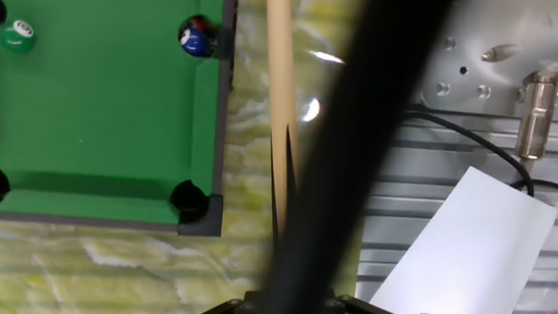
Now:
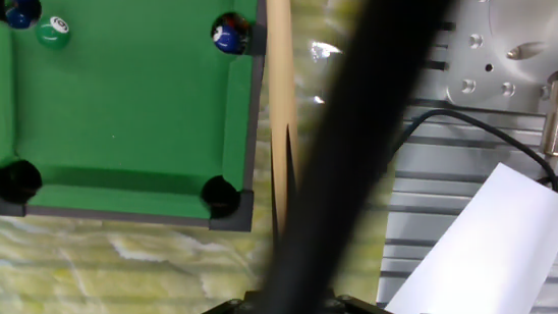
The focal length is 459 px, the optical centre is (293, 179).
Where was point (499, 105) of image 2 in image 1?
[474, 108]
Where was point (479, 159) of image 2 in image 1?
[455, 162]
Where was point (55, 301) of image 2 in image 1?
[28, 307]
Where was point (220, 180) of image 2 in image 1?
[189, 185]
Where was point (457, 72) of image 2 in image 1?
[432, 75]
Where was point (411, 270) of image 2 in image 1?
[386, 274]
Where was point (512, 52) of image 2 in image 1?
[487, 54]
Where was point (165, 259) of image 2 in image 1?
[139, 264]
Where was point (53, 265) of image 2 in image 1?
[25, 271]
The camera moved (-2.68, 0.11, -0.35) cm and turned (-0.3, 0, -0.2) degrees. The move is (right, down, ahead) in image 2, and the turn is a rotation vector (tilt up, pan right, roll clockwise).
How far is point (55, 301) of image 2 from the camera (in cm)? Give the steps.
Match in image 1: (28, 307)
Lens distortion: small
Corrected for the turn = (28, 307) rotated by (0.3, 0, 0.2) degrees = (28, 303)
Shift in x = 28 - 55 = -27 px
Pixels from centre = 28 - 293 = -265 px
Depth = (focal length * move right - pixels from centre * move ahead) / shift = (459 * (-2.68) - (-265) * (-0.35)) / (-27) = (-1230.12 - 92.75) / (-27) = -1322.87 / (-27) = 49.0 cm
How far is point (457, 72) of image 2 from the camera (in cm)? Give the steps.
Match in image 1: (432, 75)
Lens distortion: small
Corrected for the turn = (432, 75) rotated by (0.3, 0, 0.2) degrees = (433, 73)
Shift in x = 433 - 457 = -24 px
Pixels from centre = 433 - 293 = 140 px
Depth = (focal length * move right - pixels from centre * move ahead) / shift = (459 * (-2.68) - 140 * (-0.35)) / (-24) = (-1230.12 - (-49)) / (-24) = -1181.12 / (-24) = 49.2 cm
